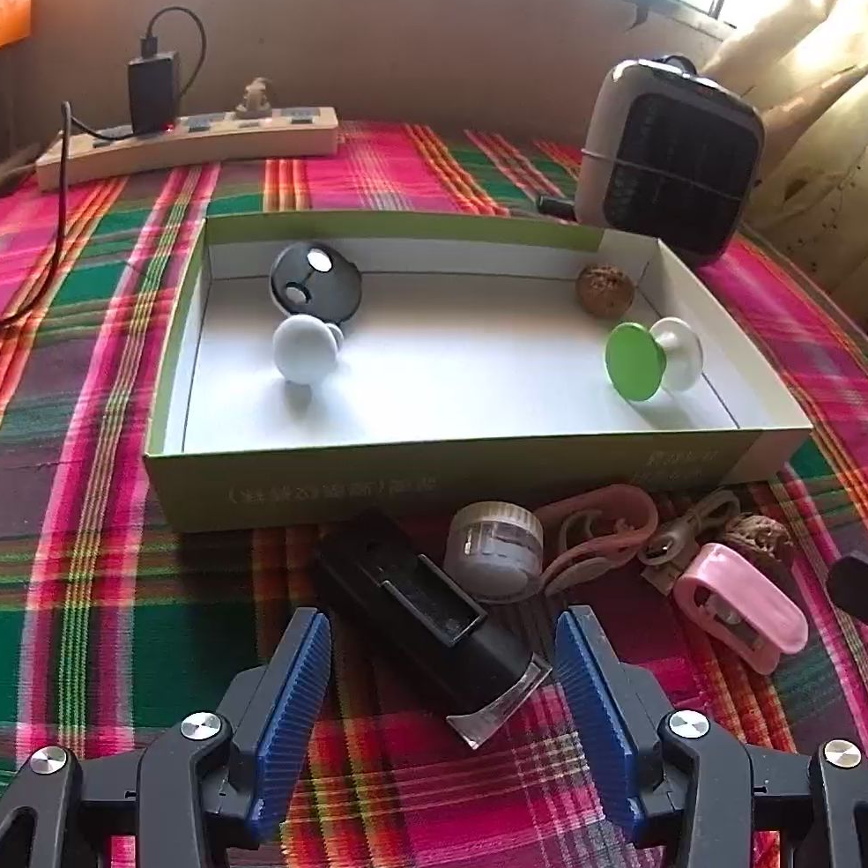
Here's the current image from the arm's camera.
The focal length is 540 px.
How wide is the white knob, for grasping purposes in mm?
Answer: 24 mm
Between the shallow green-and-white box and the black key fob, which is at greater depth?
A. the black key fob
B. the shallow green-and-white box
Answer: A. the black key fob
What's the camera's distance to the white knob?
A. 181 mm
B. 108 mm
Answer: A. 181 mm
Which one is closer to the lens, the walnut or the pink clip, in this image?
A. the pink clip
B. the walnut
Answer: A. the pink clip
